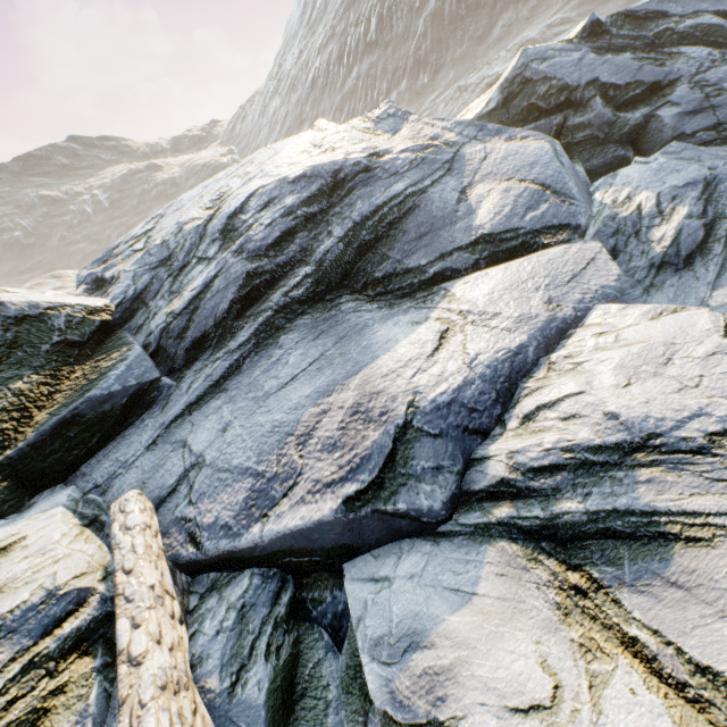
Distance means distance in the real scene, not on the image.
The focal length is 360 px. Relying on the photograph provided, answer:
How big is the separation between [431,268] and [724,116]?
37.0 feet

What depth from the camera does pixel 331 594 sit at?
5.55 meters

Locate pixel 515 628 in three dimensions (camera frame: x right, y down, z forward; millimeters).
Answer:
(1570, 2746, 3764)

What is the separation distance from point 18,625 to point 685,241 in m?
13.5

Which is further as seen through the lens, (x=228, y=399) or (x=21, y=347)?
(x=21, y=347)

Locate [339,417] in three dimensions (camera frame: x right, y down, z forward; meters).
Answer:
(-0.40, 0.89, 6.00)

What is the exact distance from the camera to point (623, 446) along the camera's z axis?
4145 mm

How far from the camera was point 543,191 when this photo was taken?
9156 millimetres

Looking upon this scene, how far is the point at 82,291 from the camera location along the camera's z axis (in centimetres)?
1295

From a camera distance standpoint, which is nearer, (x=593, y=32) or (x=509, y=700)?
(x=509, y=700)

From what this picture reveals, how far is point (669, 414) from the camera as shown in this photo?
13.2ft

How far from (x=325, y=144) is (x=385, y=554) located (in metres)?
12.5

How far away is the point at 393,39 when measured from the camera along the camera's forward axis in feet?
227

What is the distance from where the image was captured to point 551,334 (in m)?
6.05

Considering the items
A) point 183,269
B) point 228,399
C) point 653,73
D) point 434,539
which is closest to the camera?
point 434,539

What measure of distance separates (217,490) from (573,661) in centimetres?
510

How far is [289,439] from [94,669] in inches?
137

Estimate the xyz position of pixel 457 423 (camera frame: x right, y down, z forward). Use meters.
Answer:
(1.43, 0.91, 5.55)

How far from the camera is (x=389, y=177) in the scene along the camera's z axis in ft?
35.0

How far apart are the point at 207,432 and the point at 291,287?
3.88 metres

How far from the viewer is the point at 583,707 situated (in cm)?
311

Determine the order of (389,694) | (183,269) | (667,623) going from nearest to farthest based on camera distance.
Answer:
(667,623)
(389,694)
(183,269)

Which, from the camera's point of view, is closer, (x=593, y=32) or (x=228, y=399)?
(x=228, y=399)
